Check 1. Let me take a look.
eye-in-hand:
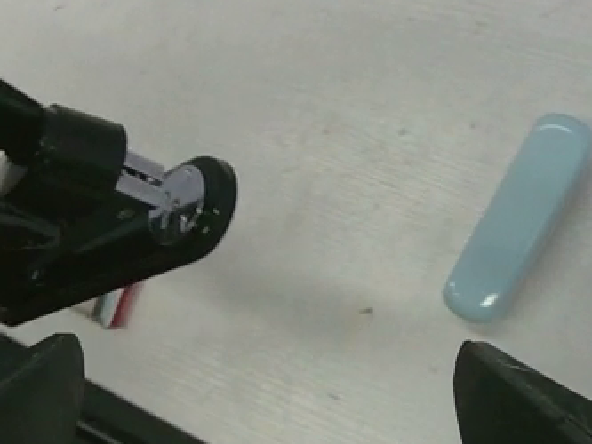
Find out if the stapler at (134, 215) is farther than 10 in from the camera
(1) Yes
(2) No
(2) No
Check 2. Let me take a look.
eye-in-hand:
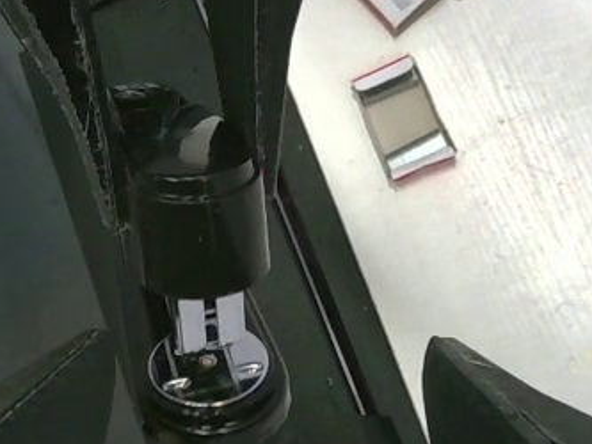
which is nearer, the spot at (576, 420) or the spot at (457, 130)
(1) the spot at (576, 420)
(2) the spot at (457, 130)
(1) the spot at (576, 420)
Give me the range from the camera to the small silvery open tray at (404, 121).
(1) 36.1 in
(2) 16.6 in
(2) 16.6 in
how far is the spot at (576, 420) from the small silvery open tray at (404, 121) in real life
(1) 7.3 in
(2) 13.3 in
(2) 13.3 in
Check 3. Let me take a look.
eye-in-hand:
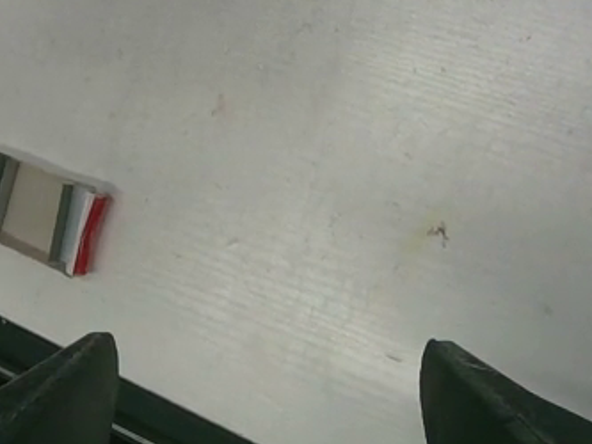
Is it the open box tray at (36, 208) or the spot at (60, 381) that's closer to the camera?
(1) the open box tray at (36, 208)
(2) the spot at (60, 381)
(2) the spot at (60, 381)
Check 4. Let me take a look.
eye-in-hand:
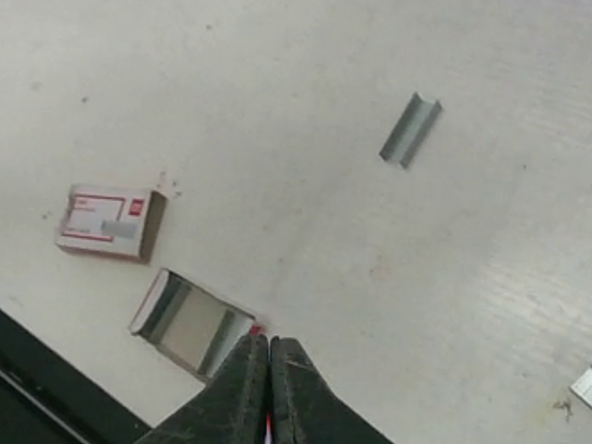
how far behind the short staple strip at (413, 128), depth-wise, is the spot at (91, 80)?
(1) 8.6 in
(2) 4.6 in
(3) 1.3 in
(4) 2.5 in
(2) 4.6 in
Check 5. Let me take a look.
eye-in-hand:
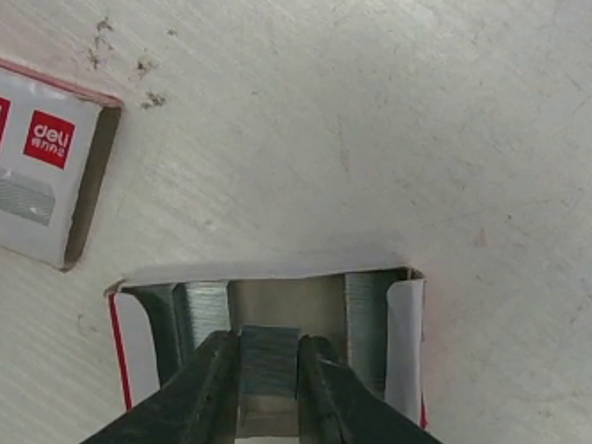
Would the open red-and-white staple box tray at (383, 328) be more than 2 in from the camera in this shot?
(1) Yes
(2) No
(1) Yes
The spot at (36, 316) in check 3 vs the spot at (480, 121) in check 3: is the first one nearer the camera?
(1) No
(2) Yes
(1) No
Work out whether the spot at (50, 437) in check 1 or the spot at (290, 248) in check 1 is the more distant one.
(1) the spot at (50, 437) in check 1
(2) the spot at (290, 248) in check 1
(2) the spot at (290, 248) in check 1
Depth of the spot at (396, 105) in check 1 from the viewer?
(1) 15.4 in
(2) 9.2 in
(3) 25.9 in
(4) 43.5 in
(1) 15.4 in
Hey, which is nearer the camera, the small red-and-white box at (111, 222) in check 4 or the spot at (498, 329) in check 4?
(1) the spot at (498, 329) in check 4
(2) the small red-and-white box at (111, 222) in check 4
(1) the spot at (498, 329) in check 4
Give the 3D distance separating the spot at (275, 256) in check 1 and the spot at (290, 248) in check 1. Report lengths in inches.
0.4 in
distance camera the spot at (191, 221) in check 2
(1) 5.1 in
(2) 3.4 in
(1) 5.1 in
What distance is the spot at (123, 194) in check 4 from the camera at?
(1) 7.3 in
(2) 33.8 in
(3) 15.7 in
(3) 15.7 in
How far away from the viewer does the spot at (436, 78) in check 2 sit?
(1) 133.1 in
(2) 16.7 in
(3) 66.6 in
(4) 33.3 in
(2) 16.7 in
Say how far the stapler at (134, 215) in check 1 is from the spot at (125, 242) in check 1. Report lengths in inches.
0.6 in
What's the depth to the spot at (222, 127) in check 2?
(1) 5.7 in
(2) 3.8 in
(1) 5.7 in
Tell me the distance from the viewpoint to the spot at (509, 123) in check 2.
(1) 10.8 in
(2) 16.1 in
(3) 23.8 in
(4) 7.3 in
(2) 16.1 in
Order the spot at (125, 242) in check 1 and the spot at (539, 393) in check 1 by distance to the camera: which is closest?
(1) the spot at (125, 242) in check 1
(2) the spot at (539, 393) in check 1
(2) the spot at (539, 393) in check 1
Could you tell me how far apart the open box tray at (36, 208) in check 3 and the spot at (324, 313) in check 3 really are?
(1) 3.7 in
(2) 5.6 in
(2) 5.6 in
